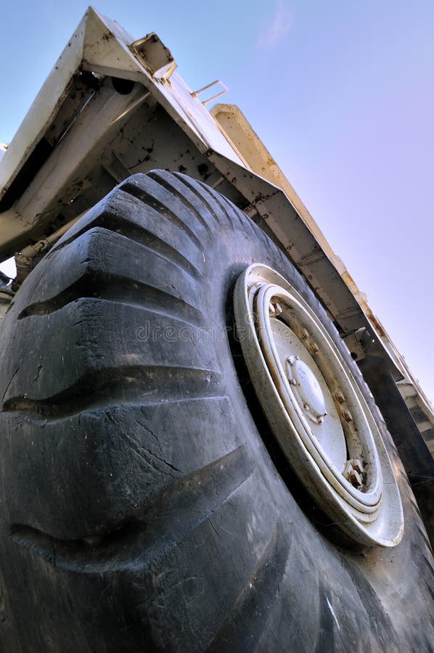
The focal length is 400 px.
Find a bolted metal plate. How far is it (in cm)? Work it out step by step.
Location: (317, 409)
Opposite edges: (247, 268), (385, 544)
Span in pixels = sqrt((385 - 247)**2 + (544 - 268)**2) = 309 px
Real span ~ 88.0 cm
Depth = focal length * real span / span in pixels = 400 * 88.0 / 309 = 113.9 cm
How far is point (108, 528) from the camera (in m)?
0.499
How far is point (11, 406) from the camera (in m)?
0.634
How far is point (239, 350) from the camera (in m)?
0.942
